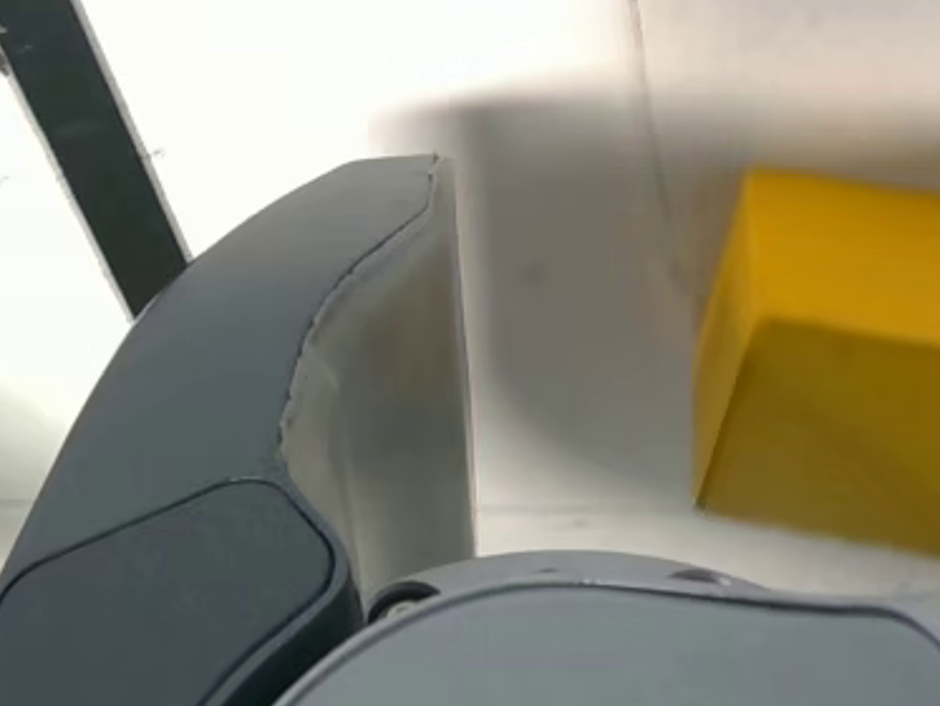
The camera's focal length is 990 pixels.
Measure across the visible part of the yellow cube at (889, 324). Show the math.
Actual size ~ 5.4 cm
Edge pixels: (849, 538), (915, 191)
Size in the image = sqrt((915 - 849)**2 + (538 - 191)**2) = 353 px
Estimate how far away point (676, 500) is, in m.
0.206
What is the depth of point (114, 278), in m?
0.202
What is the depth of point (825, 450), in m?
0.136
